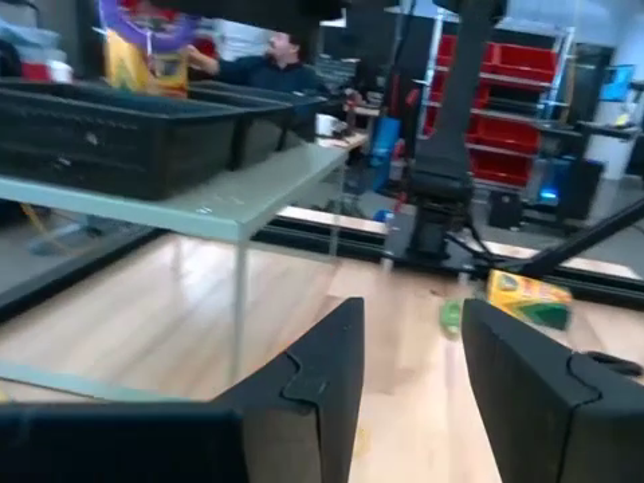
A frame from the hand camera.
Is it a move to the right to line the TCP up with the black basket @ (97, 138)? No
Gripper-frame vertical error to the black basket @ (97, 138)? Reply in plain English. The up/down offset of the black basket @ (97, 138) from the tool axis, in the gripper frame, is 1.1 in up.
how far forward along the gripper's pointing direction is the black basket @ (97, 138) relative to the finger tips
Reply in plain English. Along the gripper's pointing direction, the black basket @ (97, 138) lies ahead of the fingertips by 6.1 in.
